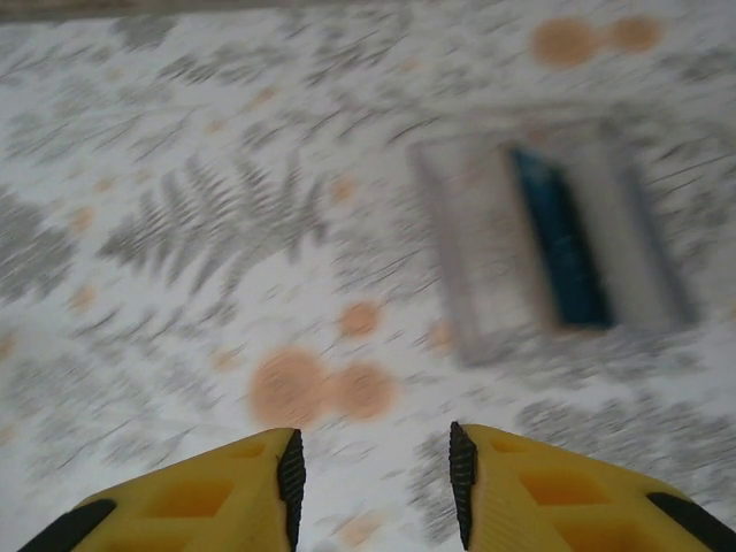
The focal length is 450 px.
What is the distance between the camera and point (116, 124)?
32.6 centimetres

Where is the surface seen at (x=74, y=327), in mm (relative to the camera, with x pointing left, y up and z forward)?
(189, -33, 283)

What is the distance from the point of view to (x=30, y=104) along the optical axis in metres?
0.350

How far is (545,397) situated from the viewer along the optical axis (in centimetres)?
22.0

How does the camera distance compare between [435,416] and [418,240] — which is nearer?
[435,416]

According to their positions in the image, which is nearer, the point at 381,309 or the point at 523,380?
the point at 523,380

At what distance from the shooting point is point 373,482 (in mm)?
224

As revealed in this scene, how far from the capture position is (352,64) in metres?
0.302

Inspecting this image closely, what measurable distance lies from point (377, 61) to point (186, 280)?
7.45 inches

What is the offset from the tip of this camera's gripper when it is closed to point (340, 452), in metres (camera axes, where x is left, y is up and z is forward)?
(0.017, -0.055, 0.137)

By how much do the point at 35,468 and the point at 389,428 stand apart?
211mm

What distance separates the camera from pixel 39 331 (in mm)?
287

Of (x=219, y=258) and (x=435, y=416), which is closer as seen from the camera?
(x=435, y=416)

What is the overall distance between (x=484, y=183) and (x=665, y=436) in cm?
15.6

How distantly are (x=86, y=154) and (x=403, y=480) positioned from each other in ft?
1.016

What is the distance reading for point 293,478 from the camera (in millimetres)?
84

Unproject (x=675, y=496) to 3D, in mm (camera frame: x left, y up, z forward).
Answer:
(-43, -31, 62)

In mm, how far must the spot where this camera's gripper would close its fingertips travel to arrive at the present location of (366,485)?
148

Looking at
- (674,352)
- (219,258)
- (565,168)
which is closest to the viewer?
(674,352)

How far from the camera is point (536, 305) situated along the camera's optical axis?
23.4 centimetres

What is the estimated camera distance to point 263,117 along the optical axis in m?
0.303

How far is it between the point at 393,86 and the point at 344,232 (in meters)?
0.105

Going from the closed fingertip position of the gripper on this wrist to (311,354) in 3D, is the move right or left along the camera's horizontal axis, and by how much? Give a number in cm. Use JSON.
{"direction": "left", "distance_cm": 3.5}

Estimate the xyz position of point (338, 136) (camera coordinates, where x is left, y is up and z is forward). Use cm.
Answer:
(2.1, 8.9, 28.7)

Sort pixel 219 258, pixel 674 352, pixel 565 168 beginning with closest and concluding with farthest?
pixel 674 352 → pixel 565 168 → pixel 219 258

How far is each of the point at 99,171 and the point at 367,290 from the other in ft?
0.713

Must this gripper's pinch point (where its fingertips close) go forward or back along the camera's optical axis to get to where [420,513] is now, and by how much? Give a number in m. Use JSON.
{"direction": "forward", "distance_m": 0.122}
